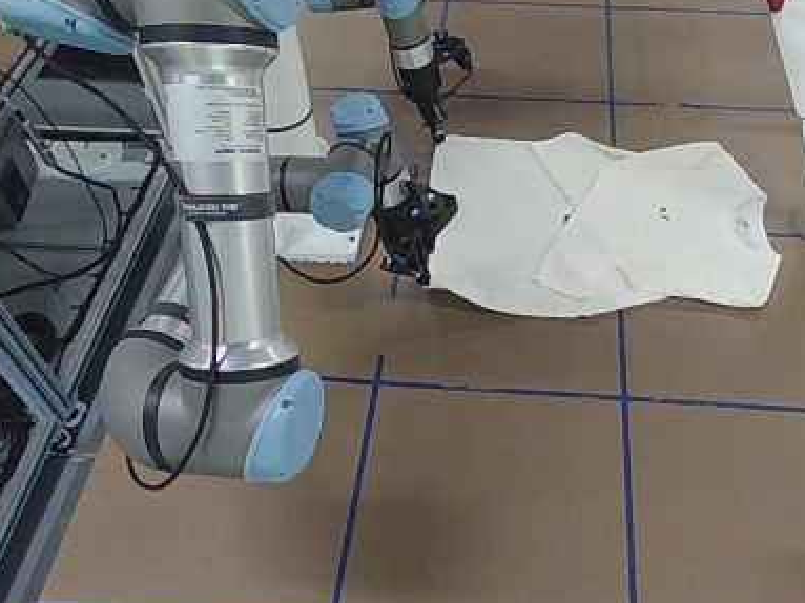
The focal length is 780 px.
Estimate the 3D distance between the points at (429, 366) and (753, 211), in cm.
71.8
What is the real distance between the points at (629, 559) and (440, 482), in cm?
29.3
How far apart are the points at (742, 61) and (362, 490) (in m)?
1.369
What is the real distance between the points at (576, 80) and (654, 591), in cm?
120.9
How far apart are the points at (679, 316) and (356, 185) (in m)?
0.625
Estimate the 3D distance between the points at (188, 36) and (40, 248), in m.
2.166
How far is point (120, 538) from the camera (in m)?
1.093
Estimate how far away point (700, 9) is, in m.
1.932
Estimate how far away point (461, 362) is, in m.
1.276
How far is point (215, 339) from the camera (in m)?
0.725
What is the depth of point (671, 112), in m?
1.688
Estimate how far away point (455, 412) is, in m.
1.221
